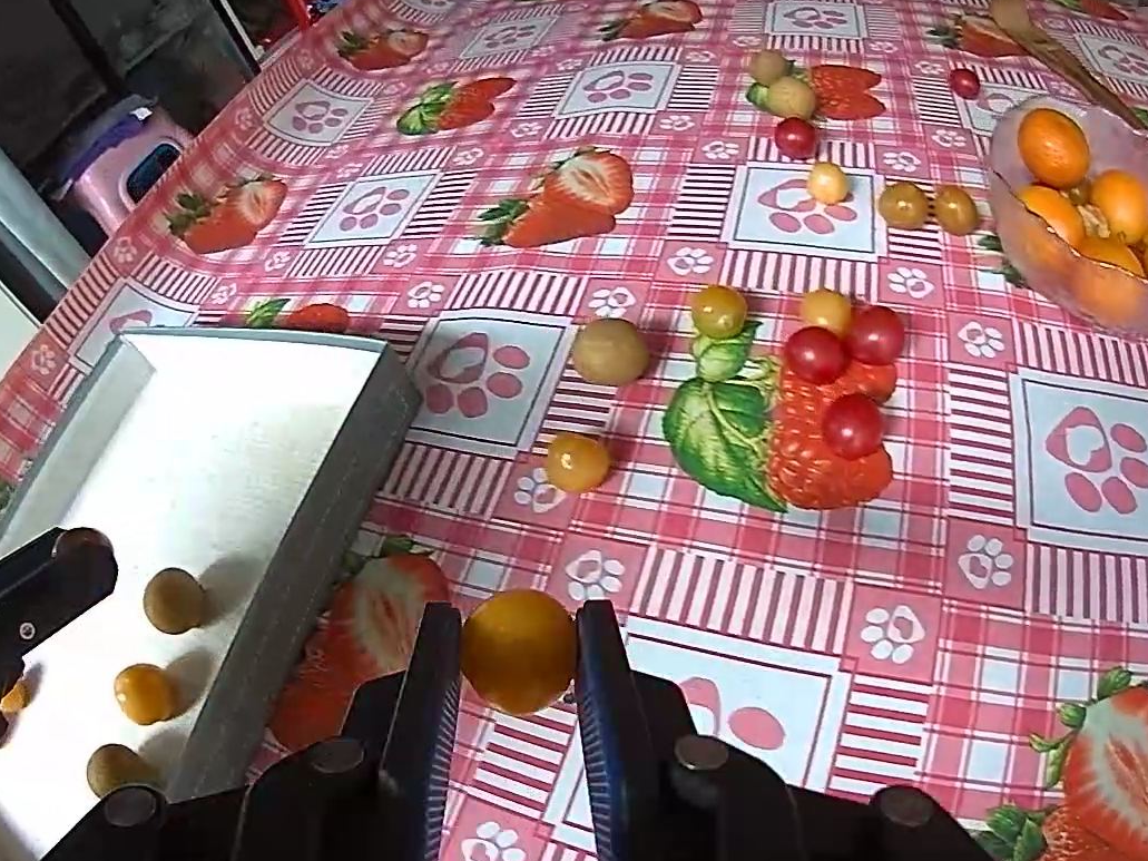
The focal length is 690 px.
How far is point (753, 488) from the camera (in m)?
0.22
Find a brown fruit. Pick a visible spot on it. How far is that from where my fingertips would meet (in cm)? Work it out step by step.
Where the fingertips would meet: pixel (518, 642), depth ≈ 12.9 cm
Brown fruit: pixel (607, 352), depth ≈ 24.4 cm
Ahead = object depth − fingertip depth = 24.4 − 12.9 = 11.5 cm
Right of the fingertips ≈ 3.3 cm
Down from the fingertips ≈ -7.3 cm
Straight-line distance = √(ahead² + right² + down²) = √(11.5² + 3.3² + (-7.3)²) = 14.0 cm
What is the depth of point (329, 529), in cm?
24.2
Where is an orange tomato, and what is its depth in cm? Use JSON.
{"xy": [1052, 146], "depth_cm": 19.7}
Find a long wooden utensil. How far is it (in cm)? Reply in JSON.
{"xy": [1009, 10], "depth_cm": 31.9}
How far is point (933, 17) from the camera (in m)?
0.36
